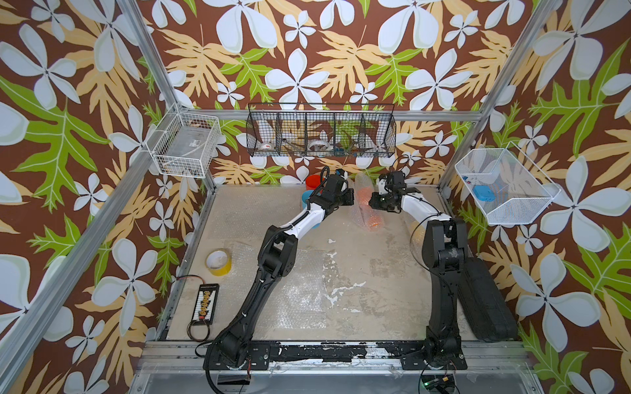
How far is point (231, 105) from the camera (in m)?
0.94
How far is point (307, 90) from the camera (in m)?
0.89
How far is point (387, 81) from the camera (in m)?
0.87
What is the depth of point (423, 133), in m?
1.04
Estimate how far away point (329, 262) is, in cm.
96.6
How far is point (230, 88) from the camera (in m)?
0.89
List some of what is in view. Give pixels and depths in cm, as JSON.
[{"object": "blue object in basket", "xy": [484, 193], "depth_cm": 83.4}, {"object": "white wire basket", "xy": [185, 144], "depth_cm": 87.5}, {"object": "white tape roll in basket", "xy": [317, 142], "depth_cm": 100.0}, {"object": "black wire basket", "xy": [289, 129], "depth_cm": 101.9}]
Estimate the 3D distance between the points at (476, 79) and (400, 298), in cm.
84.2
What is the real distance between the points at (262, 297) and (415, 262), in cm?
63.2
